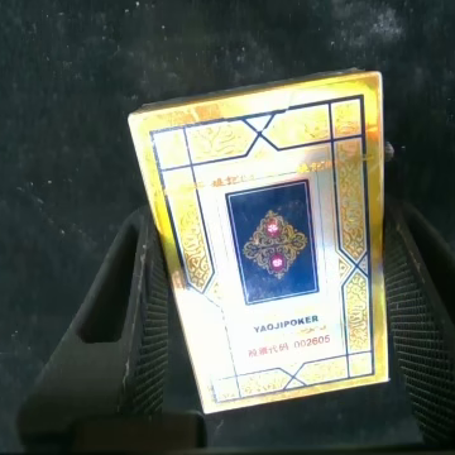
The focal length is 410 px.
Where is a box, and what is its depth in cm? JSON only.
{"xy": [262, 156], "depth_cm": 10.4}
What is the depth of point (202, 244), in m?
0.11
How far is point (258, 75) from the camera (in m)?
0.11
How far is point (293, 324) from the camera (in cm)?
12.5
